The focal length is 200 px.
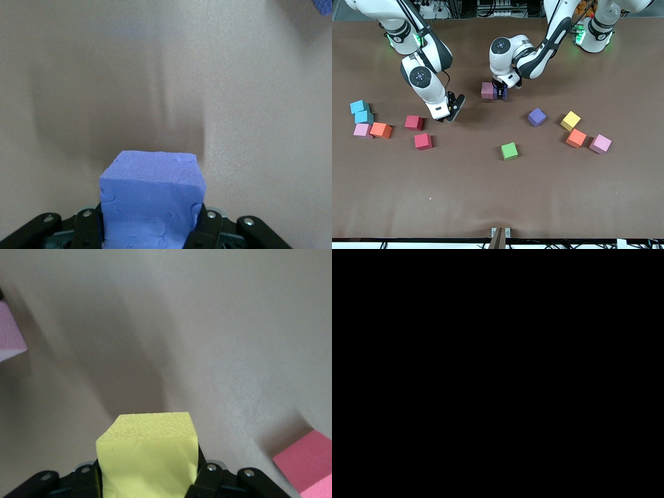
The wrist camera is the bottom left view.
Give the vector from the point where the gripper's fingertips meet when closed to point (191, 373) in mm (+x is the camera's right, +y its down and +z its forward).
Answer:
(38, -61, 68)

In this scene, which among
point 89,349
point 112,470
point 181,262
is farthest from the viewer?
point 89,349

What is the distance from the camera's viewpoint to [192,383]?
234 millimetres

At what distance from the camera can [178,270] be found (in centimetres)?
21.6

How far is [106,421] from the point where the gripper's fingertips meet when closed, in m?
0.106

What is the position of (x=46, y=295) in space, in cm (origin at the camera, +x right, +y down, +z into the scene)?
(-14.0, -9.2, 23.2)

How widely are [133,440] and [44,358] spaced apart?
189mm

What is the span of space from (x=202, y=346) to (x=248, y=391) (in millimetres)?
75

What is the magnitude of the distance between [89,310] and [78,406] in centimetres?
11.6

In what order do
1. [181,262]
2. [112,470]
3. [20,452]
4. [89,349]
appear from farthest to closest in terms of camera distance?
[20,452], [89,349], [181,262], [112,470]

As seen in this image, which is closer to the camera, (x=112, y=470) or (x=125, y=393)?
(x=112, y=470)

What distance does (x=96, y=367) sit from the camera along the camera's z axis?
0.238 m

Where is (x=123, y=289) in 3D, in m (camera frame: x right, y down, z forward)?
(-0.049, -0.094, 0.223)

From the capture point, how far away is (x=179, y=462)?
0.118 m

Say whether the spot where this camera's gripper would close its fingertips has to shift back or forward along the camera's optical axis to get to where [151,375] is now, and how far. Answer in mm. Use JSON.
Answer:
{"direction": "forward", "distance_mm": 72}

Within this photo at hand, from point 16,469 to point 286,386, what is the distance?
0.358 metres

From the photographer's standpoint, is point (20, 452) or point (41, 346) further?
point (20, 452)

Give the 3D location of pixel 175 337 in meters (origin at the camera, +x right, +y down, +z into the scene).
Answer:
(0.009, -0.042, 0.226)

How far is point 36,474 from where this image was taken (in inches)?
4.12

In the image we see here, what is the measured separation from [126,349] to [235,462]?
189 millimetres

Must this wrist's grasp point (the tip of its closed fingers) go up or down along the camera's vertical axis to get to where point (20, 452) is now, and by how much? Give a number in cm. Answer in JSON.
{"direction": "down", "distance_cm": 4.4}

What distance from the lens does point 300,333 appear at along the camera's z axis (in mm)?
218

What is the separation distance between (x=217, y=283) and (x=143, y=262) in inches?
3.29

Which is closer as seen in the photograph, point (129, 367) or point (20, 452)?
point (129, 367)

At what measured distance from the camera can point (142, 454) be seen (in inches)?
4.59

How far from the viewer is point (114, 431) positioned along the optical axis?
0.128 m

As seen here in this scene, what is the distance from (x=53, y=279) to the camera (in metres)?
0.229
